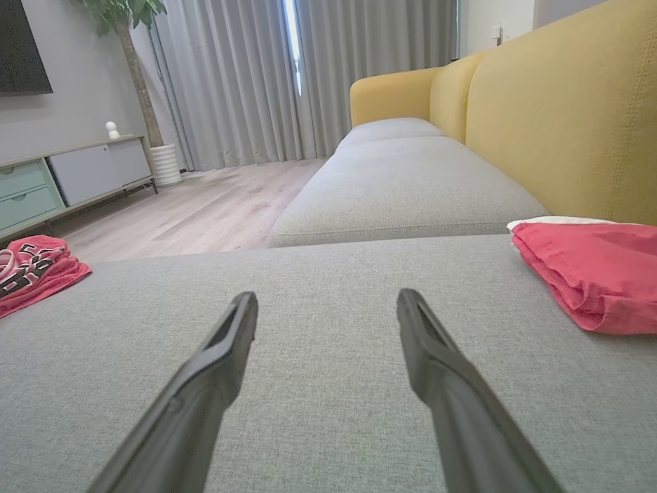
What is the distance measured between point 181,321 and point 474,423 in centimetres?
31.5

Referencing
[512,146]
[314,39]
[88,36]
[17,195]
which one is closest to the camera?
[512,146]

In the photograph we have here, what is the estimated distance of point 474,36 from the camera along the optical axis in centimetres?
259.3

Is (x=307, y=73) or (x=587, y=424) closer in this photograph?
(x=587, y=424)

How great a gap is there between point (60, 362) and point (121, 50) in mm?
3849

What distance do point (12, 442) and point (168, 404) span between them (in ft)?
0.885

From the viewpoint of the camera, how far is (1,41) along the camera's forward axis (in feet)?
6.814

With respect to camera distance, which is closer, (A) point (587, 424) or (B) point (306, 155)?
(A) point (587, 424)

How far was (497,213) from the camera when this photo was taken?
0.624 metres

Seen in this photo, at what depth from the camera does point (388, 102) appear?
2.725 m

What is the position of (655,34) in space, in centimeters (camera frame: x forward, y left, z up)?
(46.9, -44.3, 28.7)

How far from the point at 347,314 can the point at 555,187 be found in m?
0.588

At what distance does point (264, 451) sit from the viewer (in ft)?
0.642

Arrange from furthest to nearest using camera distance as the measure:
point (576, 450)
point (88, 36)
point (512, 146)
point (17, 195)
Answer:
point (88, 36)
point (17, 195)
point (512, 146)
point (576, 450)

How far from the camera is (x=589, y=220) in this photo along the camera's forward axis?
356mm

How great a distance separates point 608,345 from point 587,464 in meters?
0.104

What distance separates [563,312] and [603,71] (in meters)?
0.478

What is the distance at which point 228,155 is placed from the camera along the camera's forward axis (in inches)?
156.11

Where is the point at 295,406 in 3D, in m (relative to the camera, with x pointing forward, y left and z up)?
(0.221, 0.022, -0.106)

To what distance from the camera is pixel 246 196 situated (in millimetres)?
2533

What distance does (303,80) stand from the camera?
3578mm

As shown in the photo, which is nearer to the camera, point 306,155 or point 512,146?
point 512,146

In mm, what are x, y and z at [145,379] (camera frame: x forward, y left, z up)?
(260, 144, -104)
